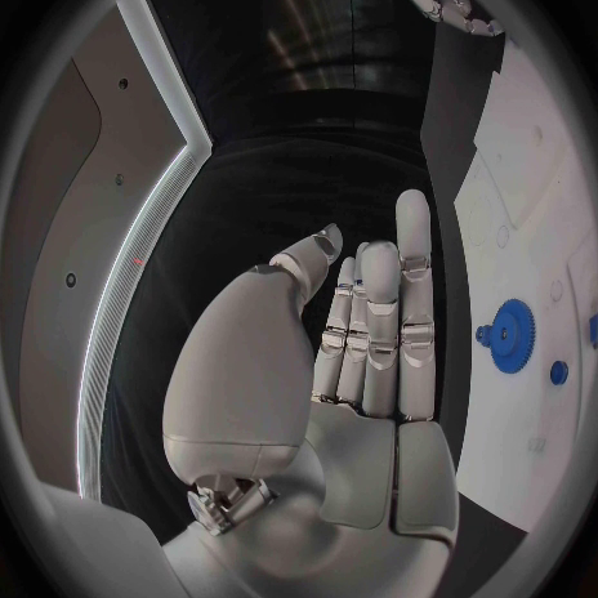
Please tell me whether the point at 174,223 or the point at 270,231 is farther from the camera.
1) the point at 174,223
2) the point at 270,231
1
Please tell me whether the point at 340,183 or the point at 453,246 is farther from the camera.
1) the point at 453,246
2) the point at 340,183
2
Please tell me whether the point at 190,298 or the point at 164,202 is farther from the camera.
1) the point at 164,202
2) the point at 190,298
1
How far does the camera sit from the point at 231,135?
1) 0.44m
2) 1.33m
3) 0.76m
2
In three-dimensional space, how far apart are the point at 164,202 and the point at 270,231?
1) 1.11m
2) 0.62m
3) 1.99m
1
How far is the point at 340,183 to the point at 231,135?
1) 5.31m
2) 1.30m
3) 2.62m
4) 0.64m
2
